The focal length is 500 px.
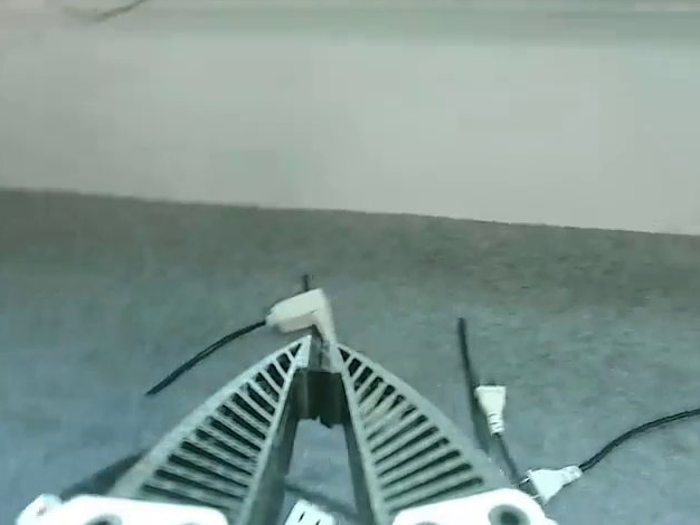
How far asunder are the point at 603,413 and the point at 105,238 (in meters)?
0.55

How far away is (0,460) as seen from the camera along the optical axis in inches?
16.80

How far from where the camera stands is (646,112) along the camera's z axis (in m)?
0.43

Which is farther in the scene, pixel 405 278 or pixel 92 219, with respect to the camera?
pixel 92 219

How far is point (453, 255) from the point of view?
52.6cm

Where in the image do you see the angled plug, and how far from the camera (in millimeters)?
(298, 309), 465 millimeters

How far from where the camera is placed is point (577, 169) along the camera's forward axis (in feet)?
1.59

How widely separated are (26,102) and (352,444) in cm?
63.1

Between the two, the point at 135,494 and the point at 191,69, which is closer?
the point at 135,494

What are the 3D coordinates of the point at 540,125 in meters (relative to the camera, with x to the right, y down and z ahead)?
(0.175, -0.126, 0.461)

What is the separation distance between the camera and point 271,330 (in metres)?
0.49

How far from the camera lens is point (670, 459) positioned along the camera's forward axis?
374mm

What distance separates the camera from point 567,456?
1.254ft

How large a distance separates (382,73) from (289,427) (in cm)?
40.9

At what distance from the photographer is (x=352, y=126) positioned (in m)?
0.50

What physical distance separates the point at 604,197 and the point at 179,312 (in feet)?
1.45

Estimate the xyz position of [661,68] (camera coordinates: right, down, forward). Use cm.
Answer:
(25.1, -15.6, 40.2)
